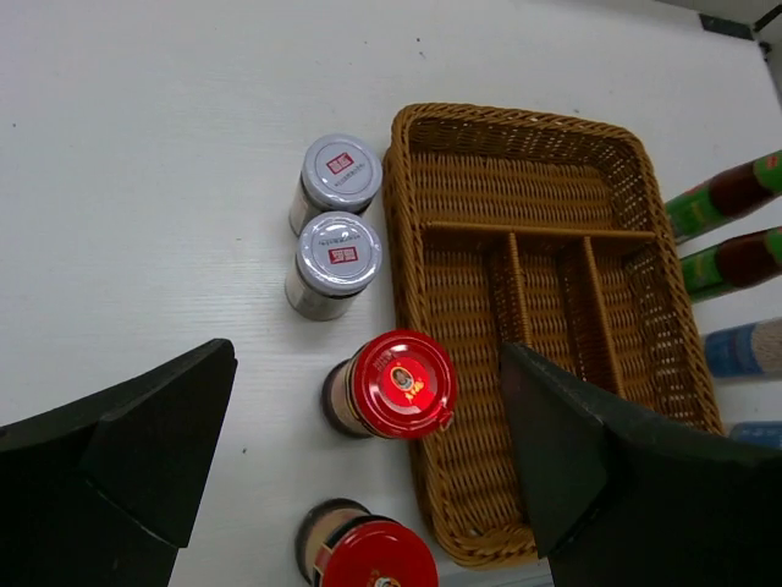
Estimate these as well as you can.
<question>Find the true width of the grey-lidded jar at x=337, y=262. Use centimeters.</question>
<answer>Close to 5.6 centimeters.</answer>
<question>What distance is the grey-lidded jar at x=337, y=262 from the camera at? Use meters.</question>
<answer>Roughly 0.339 meters.</answer>
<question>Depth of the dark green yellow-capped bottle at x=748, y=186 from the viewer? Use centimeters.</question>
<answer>46.5 centimeters or so.</answer>
